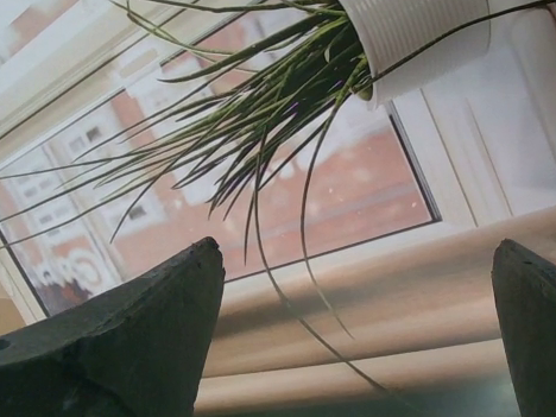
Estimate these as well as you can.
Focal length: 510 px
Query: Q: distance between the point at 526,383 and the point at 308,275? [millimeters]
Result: Approx. 118 millimeters
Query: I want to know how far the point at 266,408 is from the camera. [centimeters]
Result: Approx. 26.5 centimeters
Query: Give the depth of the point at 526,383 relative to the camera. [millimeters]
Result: Approx. 112 millimeters
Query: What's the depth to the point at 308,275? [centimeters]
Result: Approx. 22.1 centimeters
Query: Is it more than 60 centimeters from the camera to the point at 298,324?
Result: No
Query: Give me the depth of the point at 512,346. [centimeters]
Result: Approx. 12.2 centimeters
